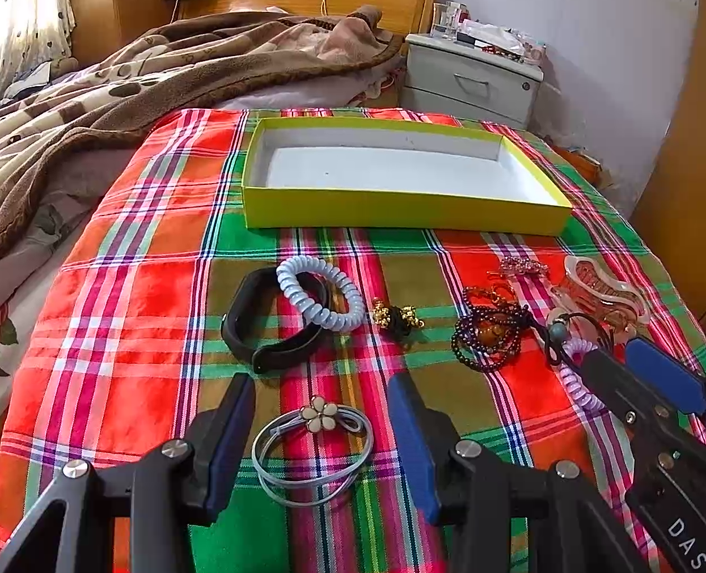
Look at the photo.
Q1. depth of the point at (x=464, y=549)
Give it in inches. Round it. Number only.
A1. 2

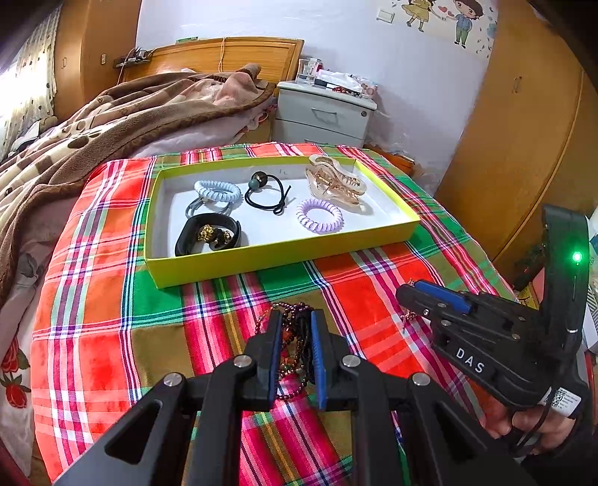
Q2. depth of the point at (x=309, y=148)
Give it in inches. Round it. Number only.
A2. 15

